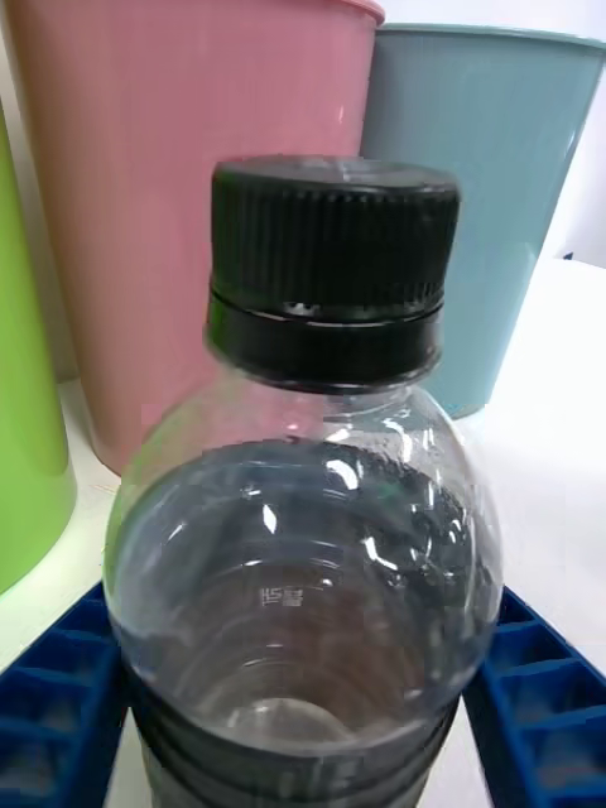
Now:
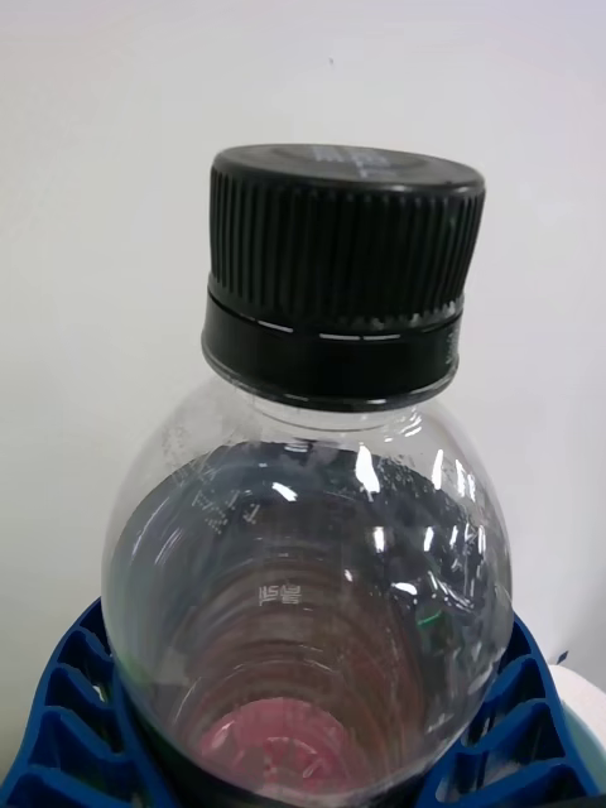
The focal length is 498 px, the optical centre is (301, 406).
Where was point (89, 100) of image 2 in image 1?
out of view
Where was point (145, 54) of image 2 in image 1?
out of view
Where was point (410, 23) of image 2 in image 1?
out of view
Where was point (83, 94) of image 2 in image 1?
out of view
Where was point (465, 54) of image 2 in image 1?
out of view
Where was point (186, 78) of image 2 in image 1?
out of view
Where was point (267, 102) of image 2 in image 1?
out of view
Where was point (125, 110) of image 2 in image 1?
out of view
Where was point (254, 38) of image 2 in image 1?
out of view
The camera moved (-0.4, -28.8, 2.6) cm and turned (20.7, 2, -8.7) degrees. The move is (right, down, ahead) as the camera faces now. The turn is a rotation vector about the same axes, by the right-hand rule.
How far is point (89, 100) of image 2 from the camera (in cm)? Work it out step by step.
Same point in image 1: out of view, so can't triangulate
Depth ≈ 26.2 cm
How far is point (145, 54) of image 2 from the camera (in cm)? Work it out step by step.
Same point in image 1: out of view, so can't triangulate
Depth ≈ 26.7 cm
